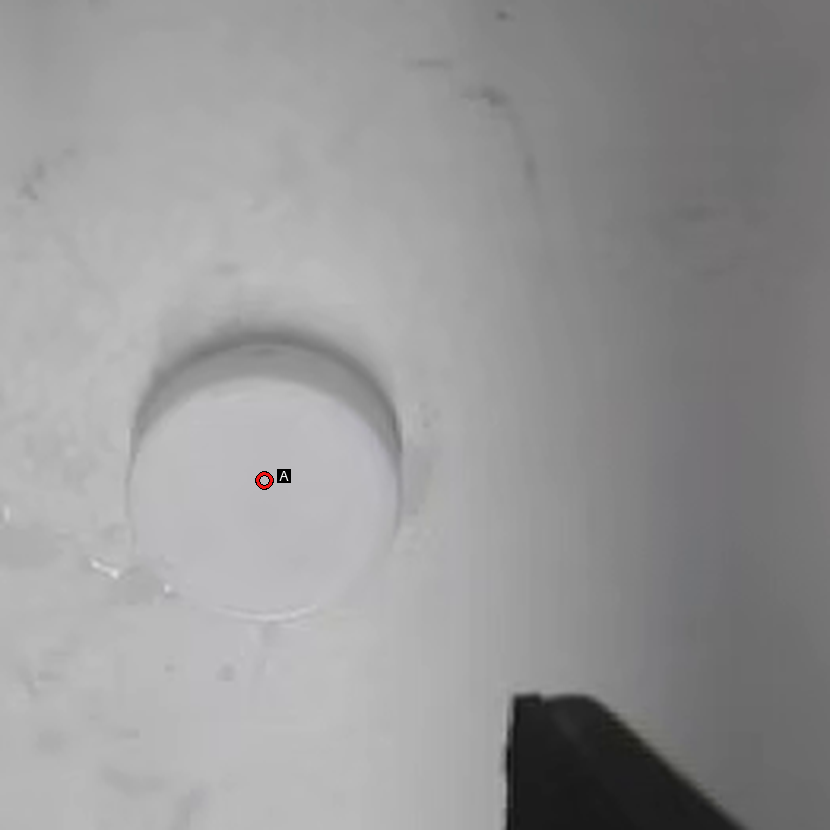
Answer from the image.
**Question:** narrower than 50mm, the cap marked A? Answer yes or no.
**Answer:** yes

